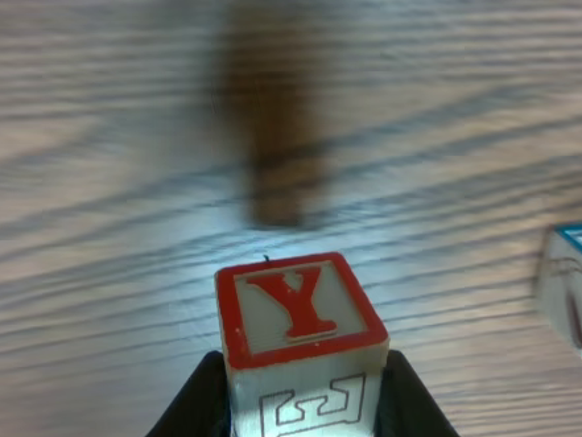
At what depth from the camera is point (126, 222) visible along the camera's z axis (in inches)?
5.10

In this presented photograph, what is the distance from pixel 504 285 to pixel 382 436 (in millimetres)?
85

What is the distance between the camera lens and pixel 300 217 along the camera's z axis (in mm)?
131

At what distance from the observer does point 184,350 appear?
153 millimetres

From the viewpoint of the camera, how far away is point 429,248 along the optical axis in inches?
5.42

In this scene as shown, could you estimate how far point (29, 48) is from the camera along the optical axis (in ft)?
0.35

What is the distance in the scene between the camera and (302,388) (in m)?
0.08

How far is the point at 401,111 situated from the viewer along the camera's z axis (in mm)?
118

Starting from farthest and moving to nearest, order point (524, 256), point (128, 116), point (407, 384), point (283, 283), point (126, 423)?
1. point (126, 423)
2. point (524, 256)
3. point (128, 116)
4. point (283, 283)
5. point (407, 384)

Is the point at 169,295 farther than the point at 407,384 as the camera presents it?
Yes

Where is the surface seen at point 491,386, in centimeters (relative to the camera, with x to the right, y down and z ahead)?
(8.0, 6.7, 16.7)

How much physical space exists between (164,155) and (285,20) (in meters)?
0.05

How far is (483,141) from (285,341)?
83 mm

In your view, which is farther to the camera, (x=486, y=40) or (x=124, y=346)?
(x=124, y=346)

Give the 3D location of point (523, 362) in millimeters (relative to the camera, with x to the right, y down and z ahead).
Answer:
(89, 55, 162)

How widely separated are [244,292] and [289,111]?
5.2 centimetres

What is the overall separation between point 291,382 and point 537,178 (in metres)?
0.10

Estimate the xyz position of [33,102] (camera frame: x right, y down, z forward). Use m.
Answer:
(-0.068, -0.031, 0.113)

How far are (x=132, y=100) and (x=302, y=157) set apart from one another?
0.158ft

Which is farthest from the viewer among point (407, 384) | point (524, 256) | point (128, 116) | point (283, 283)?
point (524, 256)

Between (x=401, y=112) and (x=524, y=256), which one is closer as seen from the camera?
(x=401, y=112)

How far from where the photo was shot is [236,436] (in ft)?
0.28

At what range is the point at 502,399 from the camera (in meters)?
0.17
